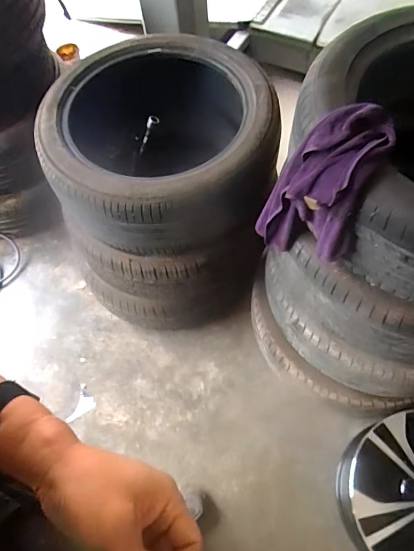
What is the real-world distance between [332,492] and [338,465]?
7.5 centimetres

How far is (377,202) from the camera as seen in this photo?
0.637m

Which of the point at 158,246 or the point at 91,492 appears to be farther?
the point at 158,246

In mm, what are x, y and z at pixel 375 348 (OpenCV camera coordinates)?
(365, 158, 894)

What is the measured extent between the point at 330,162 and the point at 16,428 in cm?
57.0

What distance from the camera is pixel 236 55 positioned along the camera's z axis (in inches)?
44.73

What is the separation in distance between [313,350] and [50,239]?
1.059 meters

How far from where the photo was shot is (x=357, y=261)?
74.3cm

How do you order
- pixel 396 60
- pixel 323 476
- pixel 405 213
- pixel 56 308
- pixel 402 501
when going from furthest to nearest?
1. pixel 56 308
2. pixel 323 476
3. pixel 402 501
4. pixel 396 60
5. pixel 405 213

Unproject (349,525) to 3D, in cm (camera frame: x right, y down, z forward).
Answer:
(39.8, 70.2, 115.4)

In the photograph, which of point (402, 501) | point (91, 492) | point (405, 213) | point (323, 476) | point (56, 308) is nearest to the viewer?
point (91, 492)

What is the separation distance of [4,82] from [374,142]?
42.03 inches

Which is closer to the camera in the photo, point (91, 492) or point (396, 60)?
point (91, 492)

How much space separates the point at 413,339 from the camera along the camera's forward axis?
0.821 meters

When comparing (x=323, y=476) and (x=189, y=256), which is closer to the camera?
(x=189, y=256)

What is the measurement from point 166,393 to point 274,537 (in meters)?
0.525

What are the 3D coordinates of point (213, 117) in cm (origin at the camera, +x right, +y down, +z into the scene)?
(2.0, -50.8, 132.0)

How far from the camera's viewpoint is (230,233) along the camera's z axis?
1.048m

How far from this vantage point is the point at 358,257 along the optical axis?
0.735 m

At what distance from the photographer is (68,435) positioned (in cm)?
32.0

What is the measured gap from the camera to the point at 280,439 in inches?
52.03

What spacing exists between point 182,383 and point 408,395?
67.8cm

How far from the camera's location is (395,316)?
78.4cm
